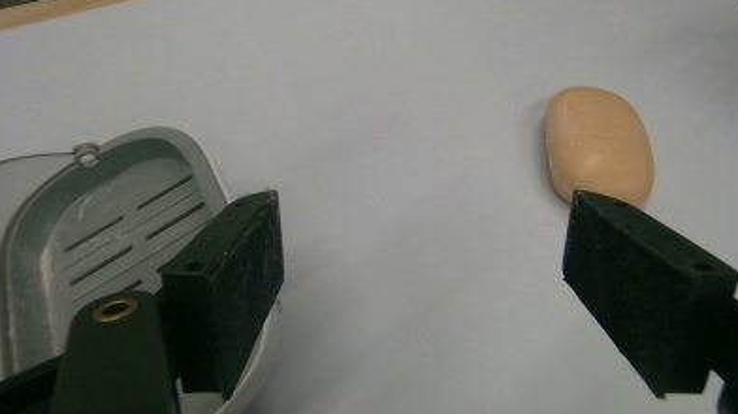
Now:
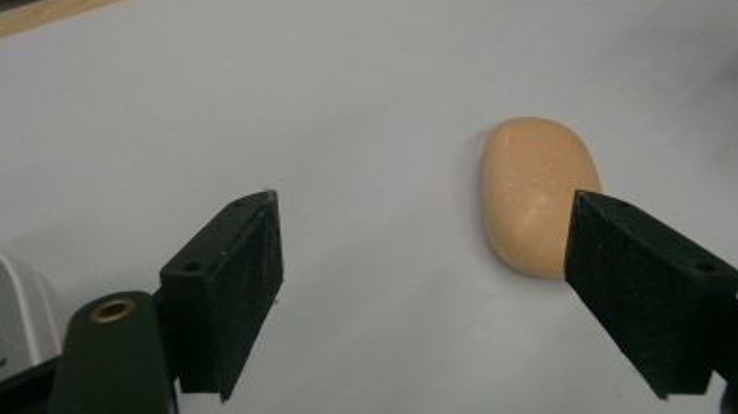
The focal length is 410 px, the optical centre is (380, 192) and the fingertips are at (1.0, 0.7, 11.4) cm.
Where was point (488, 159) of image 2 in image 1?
[551, 115]
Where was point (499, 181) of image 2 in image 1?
[563, 131]
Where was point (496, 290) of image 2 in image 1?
[557, 220]
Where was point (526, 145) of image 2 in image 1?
[584, 106]
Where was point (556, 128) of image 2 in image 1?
[610, 96]
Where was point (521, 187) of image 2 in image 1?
[583, 136]
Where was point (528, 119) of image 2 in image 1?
[585, 88]
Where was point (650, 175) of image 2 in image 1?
[691, 146]
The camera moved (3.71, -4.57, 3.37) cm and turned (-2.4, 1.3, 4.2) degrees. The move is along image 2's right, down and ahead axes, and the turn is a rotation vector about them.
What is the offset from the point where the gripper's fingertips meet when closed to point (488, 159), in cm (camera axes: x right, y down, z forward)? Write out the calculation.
Match in image 1: (551, 115)
Lens distortion: small
Corrected for the turn = (551, 115) rotated by (2.4, -1.3, -4.2) degrees = (535, 86)
Disparity in y = 86 - 159 = -73 px
Pixels from centre = 86 - 192 = -106 px
Depth = (focal length * move down - pixels from centre * move ahead) / disparity = (410 * (-4.57) - (-106) * 3.37) / (-73) = (-1873.7 - (-357.22)) / (-73) = -1516.48 / (-73) = 20.8 cm
Right of the camera = (x - centre x) * depth / focal length = (488 - 380) * 20.8 / 410 = 5.5 cm
Down from the camera = (y - centre y) * depth / focal length = (159 - 192) * 20.8 / 410 = -1.7 cm
Offset = (right, down, depth) - fingertips = (5.5, -1.7, 20.8) - (1.0, 0.7, 11.4) = (4.5, -2.4, 9.4) cm
If I closed now, would that point be between the fingertips? no
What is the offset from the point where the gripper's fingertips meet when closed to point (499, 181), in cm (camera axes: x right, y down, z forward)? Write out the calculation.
Match in image 1: (563, 131)
Lens distortion: small
Corrected for the turn = (563, 131) rotated by (2.4, -1.3, -4.2) degrees = (548, 101)
Disparity in y = 101 - 181 = -80 px
Pixels from centre = 101 - 192 = -91 px
Depth = (focal length * move down - pixels from centre * move ahead) / disparity = (410 * (-4.57) - (-91) * 3.37) / (-80) = (-1873.7 - (-306.67)) / (-80) = -1567.03 / (-80) = 19.6 cm
Right of the camera = (x - centre x) * depth / focal length = (499 - 380) * 19.6 / 410 = 5.7 cm
Down from the camera = (y - centre y) * depth / focal length = (181 - 192) * 19.6 / 410 = -0.5 cm
Offset = (right, down, depth) - fingertips = (5.7, -0.5, 19.6) - (1.0, 0.7, 11.4) = (4.7, -1.2, 8.2) cm
If I closed now, would that point be between the fingertips? no
